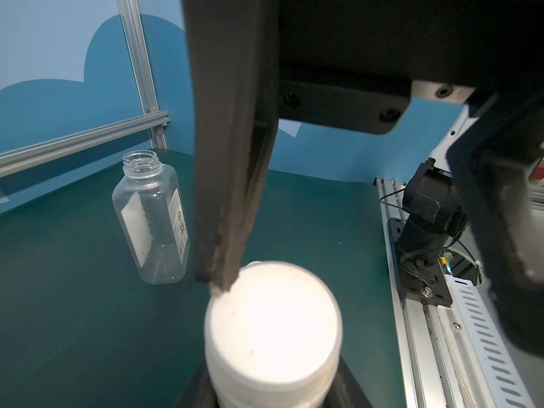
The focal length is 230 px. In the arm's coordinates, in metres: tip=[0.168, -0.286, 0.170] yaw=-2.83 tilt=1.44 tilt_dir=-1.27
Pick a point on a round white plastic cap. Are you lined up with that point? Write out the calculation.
Round white plastic cap: pixel (271, 332)
Going straight down, the gripper lands at: (275, 352)
Error right in the picture ≈ -0.004 m
Error up in the picture ≈ -0.015 m (measured parallel to the ground, though from here the point appears above the landing spot)
Picture right, in the arm's axes = (cos(yaw), sin(yaw)) = (cos(-2.83), sin(-2.83)) = (-0.952, -0.307)
Picture up, in the arm's axes = (-sin(yaw), cos(yaw)) = (0.307, -0.952)
Move = error right × picture right + error up × picture up = -0.004 × (-0.952, -0.307) + (-0.015) × (0.307, -0.952) = (-0.001, 0.016) m
Goal = tip + move = (0.168, -0.286) + (-0.001, 0.016) = (0.167, -0.270) m
Length of the move = √((-0.001)² + 0.016²) = 0.016 m
Lined up (within 0.02 m)? 0.016 < 0.02, so yes
